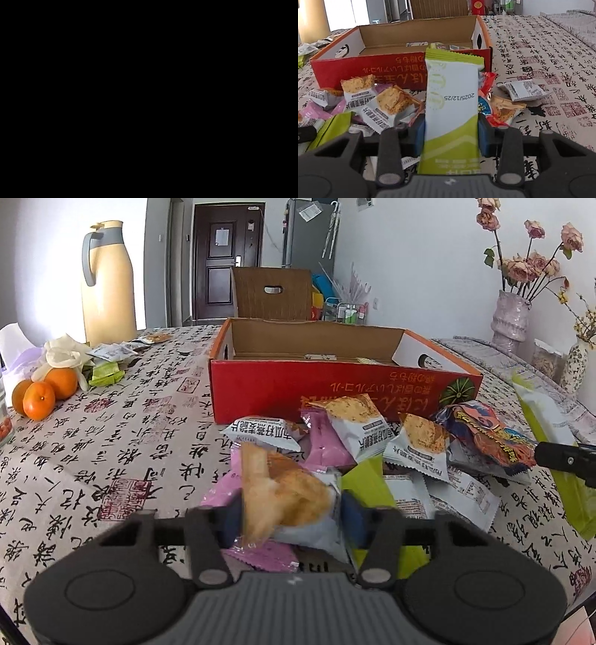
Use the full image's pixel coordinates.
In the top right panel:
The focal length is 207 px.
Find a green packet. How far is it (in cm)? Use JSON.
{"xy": [452, 105], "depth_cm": 13.3}
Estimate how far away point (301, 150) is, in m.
0.16
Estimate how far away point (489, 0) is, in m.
2.27
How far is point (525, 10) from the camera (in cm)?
198.5
